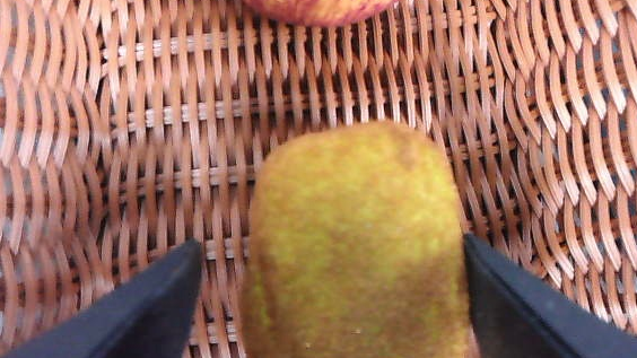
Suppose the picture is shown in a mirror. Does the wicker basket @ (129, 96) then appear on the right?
Yes.

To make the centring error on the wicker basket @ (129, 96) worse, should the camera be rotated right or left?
Right.

